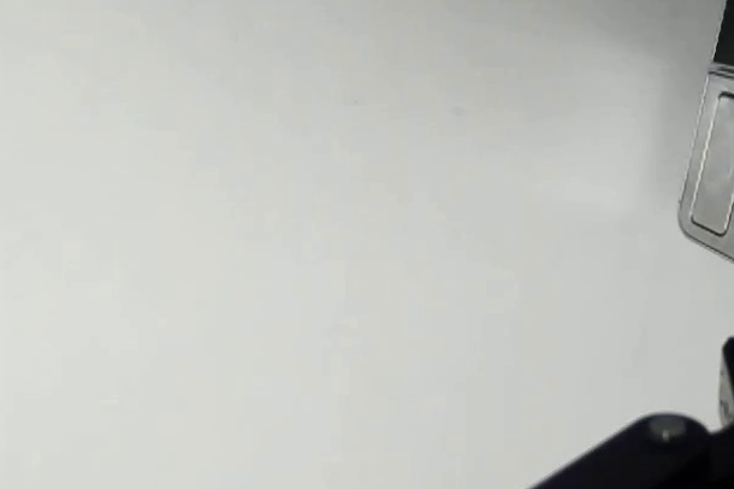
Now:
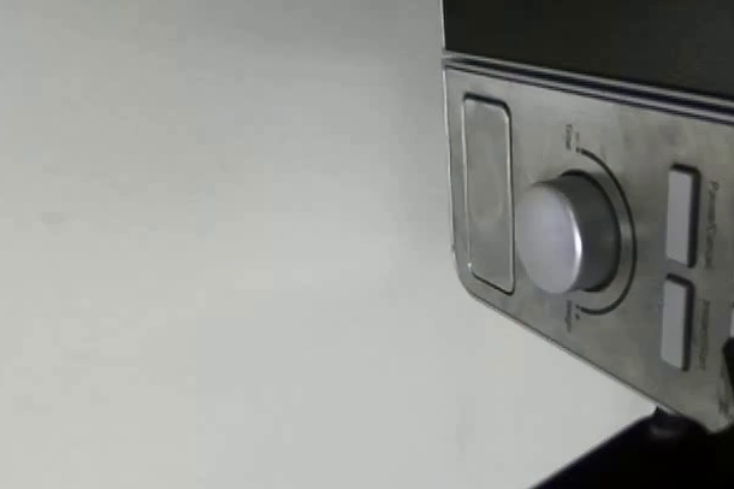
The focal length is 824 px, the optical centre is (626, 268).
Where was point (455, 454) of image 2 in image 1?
[633, 364]
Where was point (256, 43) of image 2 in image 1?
[597, 32]
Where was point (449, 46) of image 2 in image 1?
[716, 59]
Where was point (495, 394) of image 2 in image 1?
[671, 327]
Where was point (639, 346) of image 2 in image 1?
out of view
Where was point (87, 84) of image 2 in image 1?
[501, 35]
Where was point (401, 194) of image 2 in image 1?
[651, 157]
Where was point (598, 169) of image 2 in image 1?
out of view
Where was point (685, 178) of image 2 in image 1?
out of view
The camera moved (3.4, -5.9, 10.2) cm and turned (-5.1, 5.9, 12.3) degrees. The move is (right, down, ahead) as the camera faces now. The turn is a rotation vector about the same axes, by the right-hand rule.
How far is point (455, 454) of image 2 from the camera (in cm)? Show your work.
Same point in image 1: (633, 364)
Lens distortion: small
Corrected for the turn = (633, 364) rotated by (5.1, -5.9, -12.3) degrees = (561, 296)
Shift in y = 296 − 454 = -158 px
Pixels from centre = 296 − 268 = 28 px
Depth = (focal length × move down − pixels from centre × move ahead) ÷ shift = (824 × (-5.9) − 28 × 10.2) ÷ (-158) = (-4861.6 − 285.6) ÷ (-158) = -5147.2 ÷ (-158) = 32.6 cm
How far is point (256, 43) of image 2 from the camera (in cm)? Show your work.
Same point in image 1: (597, 32)
Lens distortion: small
Corrected for the turn = (597, 32) rotated by (5.1, -5.9, -12.3) degrees = (450, -31)
Shift in x = 450 − 256 = 194 px
Pixels from centre = 450 − 626 = -176 px
Depth = (focal length × move right − pixels from centre × move ahead) ÷ shift = (824 × 3.4 − (-176) × 10.2) ÷ 194 = (2801.6 − (-1795.2)) ÷ 194 = 4596.8 ÷ 194 = 23.7 cm
